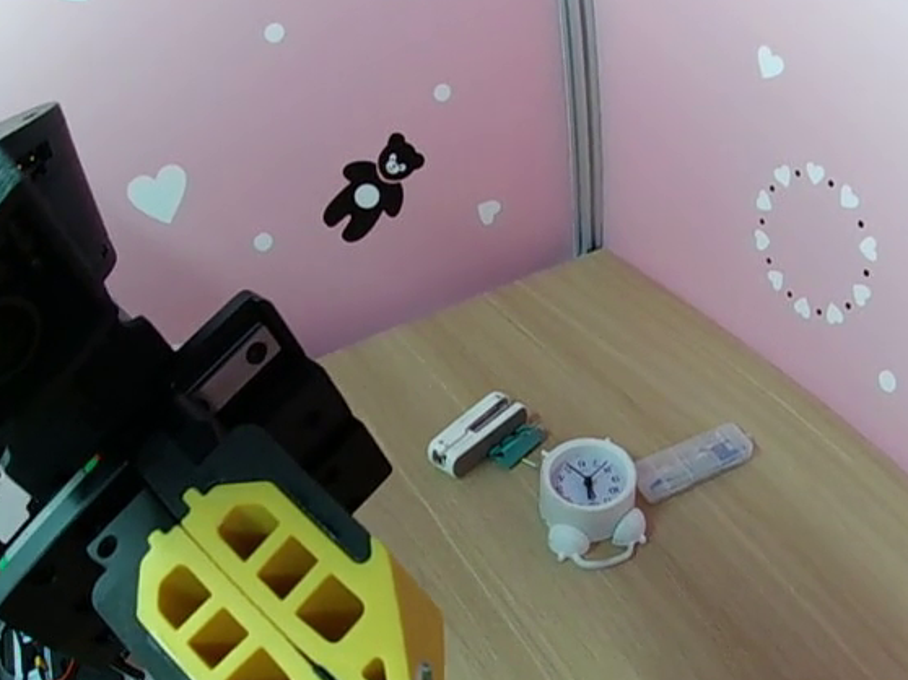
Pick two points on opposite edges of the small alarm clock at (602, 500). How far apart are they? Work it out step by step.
Physical size ≈ 8.2 cm
Opposite edges: (541, 511), (636, 495)
Size in pixels = √((636 - 541)² + (511 - 495)²) = 96 px
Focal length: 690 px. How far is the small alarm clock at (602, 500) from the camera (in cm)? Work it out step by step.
Distance = focal length × physical size / size in pixels = 690 × 8.2 / 96 = 58.9 cm
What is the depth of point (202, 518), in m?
0.134
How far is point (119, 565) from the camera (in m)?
0.134
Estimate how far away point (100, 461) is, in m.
0.152
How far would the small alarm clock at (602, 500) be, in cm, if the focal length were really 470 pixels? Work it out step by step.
Distance = focal length × physical size / size in pixels = 470 × 8.2 / 96 = 40.1 cm
